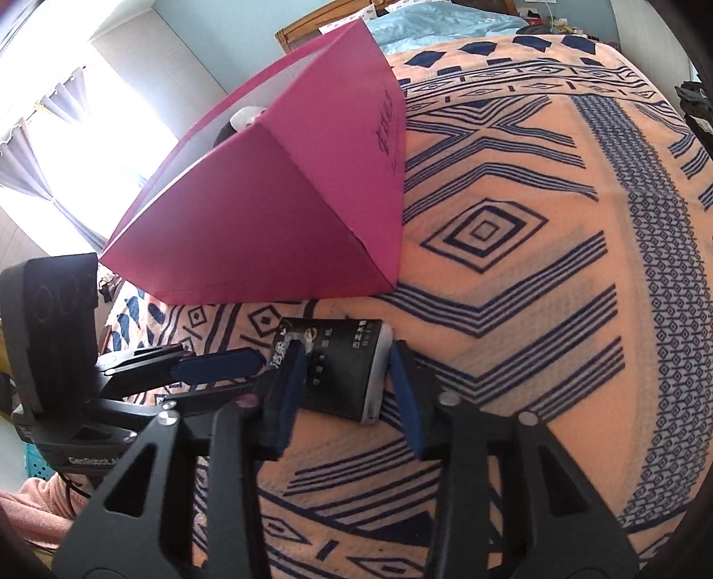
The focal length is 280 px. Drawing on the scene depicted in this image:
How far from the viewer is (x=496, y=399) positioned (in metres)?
0.091

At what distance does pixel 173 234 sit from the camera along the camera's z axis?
0.407 ft

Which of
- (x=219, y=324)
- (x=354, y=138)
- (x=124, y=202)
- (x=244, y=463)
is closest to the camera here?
(x=244, y=463)

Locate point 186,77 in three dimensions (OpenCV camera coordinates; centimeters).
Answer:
(-154.1, -195.9, 176.6)

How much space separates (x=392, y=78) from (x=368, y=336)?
0.236m

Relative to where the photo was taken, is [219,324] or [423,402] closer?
[423,402]

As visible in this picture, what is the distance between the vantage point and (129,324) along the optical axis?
0.334m

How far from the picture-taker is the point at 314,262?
0.128 m

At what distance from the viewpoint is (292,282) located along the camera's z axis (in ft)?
0.494

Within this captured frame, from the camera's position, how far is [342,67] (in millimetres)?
110

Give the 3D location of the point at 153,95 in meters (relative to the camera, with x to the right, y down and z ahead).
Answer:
(-1.705, -1.630, 1.550)

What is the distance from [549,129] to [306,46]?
9.48 inches

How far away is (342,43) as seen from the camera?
115mm

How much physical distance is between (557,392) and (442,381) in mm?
52

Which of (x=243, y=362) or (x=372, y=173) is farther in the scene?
(x=243, y=362)

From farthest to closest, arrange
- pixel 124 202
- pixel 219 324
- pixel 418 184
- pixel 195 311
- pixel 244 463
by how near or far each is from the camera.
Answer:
1. pixel 124 202
2. pixel 195 311
3. pixel 219 324
4. pixel 418 184
5. pixel 244 463

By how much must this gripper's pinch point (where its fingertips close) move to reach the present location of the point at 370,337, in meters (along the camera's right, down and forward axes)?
(0.009, -0.012, -0.014)

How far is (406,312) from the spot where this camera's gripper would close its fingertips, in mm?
35

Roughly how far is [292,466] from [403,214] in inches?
6.33

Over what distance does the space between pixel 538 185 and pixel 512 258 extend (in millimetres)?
56

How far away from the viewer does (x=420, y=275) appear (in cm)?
13.9

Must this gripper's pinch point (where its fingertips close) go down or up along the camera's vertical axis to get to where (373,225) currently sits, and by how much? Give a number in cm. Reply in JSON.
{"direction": "up", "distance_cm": 6.1}

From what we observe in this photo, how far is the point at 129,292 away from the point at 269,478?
493 mm

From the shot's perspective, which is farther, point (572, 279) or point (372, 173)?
point (372, 173)

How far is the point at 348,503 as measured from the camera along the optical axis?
0.312 feet

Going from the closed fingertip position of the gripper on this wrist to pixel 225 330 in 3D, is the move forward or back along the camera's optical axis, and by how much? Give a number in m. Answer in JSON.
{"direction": "forward", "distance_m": 0.069}

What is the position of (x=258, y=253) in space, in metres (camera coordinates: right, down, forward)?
(-0.042, -0.013, 0.128)
